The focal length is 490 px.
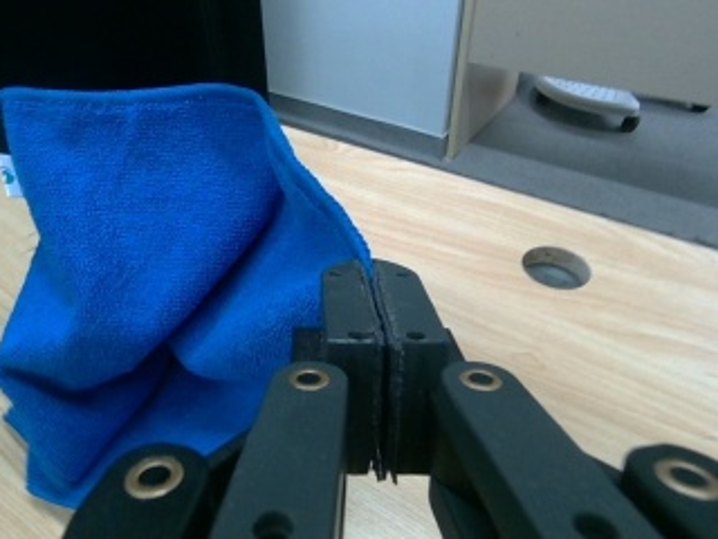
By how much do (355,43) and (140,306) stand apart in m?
1.603

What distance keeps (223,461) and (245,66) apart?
1889mm

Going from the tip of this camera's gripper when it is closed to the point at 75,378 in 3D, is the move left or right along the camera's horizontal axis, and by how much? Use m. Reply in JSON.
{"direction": "left", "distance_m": 0.126}

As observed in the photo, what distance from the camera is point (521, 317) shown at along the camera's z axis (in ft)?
1.140

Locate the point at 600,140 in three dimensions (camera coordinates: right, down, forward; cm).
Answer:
(81.3, -43.8, 171.3)

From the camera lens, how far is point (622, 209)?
4.655 ft

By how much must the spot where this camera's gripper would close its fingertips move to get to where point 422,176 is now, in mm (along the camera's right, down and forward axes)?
(62, -98, 373)

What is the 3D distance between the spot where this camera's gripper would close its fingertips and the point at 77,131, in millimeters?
153

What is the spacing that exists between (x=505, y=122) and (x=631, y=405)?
1.698 meters

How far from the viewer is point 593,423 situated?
0.288 m

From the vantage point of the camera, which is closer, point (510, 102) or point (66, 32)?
point (66, 32)

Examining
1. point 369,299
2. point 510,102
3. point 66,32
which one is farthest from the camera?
point 510,102

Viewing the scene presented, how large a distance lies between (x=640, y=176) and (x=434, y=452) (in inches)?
67.82

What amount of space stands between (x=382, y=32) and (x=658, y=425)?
58.85 inches

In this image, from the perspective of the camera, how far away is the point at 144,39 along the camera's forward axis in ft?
4.819

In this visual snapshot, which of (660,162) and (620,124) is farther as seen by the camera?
(620,124)

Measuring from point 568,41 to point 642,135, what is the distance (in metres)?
0.614

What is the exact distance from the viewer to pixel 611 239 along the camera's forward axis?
412 millimetres

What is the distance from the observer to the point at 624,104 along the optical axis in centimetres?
169.3

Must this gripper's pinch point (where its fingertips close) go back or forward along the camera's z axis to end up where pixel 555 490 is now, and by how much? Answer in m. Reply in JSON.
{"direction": "back", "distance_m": 0.063}

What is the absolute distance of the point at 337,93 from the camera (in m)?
1.755

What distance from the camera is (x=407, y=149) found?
1.685 m

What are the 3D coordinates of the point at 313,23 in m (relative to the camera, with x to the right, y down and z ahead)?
(-0.159, -0.837, 1.646)

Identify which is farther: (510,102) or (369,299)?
(510,102)

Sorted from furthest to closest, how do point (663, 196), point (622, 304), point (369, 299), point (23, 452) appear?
point (663, 196)
point (622, 304)
point (23, 452)
point (369, 299)

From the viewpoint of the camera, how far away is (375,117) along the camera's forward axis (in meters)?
1.728

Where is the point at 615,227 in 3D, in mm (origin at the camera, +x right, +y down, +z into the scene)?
(214, -35, 424)
